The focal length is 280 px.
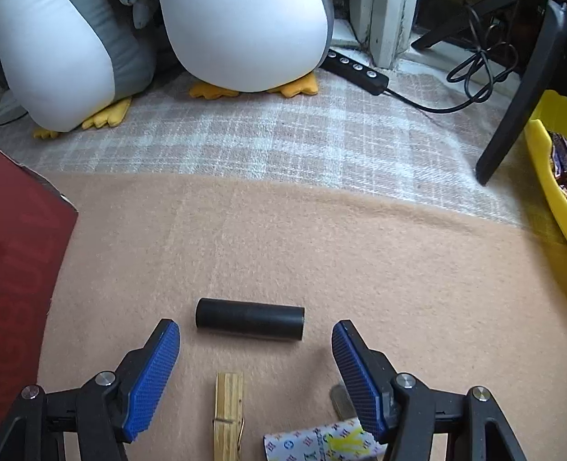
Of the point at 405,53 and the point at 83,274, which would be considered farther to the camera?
the point at 405,53

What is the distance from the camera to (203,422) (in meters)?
0.12

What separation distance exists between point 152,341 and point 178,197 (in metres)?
0.10

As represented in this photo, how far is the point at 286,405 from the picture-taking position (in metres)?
0.12

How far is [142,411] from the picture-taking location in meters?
0.06

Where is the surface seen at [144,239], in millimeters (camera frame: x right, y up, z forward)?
(-87, -5, 159)

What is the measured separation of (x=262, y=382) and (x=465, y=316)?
119 millimetres

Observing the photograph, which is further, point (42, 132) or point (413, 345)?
point (42, 132)

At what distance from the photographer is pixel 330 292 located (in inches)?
5.57

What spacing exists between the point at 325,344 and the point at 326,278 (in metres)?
0.04

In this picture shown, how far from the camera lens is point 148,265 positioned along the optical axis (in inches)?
5.99

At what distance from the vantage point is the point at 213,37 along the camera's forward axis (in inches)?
5.73

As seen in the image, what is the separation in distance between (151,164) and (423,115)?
0.22 metres

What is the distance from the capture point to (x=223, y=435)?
0.10 meters

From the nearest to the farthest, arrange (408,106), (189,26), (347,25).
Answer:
1. (189,26)
2. (408,106)
3. (347,25)

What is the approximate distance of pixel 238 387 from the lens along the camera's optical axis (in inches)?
4.56

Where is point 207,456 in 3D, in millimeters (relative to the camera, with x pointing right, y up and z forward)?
(-37, -118, 107)

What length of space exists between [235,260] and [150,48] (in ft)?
0.67

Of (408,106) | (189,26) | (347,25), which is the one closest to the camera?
(189,26)

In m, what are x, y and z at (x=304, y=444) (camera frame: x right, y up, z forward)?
(0.013, -0.097, 0.100)

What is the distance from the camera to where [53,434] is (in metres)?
0.04

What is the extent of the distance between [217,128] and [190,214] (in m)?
0.07

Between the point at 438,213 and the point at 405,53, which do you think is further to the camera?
the point at 405,53
